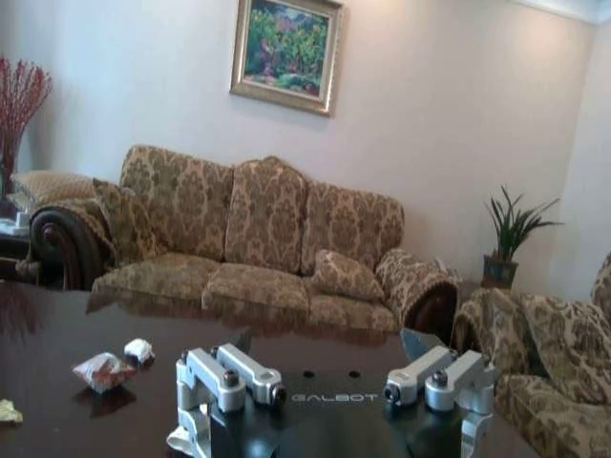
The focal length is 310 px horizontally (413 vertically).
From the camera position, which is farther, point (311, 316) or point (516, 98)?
point (516, 98)

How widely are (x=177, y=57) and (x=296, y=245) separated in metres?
1.44

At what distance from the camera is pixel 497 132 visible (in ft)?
8.99

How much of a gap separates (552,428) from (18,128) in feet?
10.93

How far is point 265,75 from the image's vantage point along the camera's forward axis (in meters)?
2.49

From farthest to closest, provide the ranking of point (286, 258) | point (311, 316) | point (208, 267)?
point (286, 258), point (208, 267), point (311, 316)

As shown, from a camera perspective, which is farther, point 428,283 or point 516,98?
point 516,98

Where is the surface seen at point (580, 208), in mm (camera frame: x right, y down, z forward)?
(2405, -160, 2770)

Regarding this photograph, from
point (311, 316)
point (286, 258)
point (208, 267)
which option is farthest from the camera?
point (286, 258)

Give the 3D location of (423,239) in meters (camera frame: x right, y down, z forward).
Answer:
(0.985, 0.042, 2.736)

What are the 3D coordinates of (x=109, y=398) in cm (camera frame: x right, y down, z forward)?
(-46.7, 28.7, 70.6)

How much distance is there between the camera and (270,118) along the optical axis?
8.295 feet

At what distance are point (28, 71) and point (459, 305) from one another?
3192mm

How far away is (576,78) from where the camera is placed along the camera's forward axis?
2.77 m

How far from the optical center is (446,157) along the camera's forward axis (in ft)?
8.89

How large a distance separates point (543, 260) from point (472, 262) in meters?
0.80

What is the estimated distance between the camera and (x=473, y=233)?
2776 mm

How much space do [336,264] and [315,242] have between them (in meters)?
0.34

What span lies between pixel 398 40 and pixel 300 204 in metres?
1.35

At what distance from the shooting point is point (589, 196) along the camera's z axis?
2.71 metres

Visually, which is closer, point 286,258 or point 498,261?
point 286,258

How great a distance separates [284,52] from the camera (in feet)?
8.13

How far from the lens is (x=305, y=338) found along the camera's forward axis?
1.19 meters
